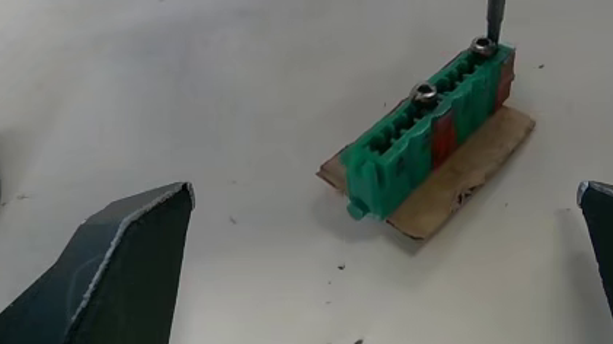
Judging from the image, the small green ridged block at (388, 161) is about 1.8 in long.
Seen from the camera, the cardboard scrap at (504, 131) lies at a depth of 5.0 in.
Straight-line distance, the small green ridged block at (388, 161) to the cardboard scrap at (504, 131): 1.4 in.
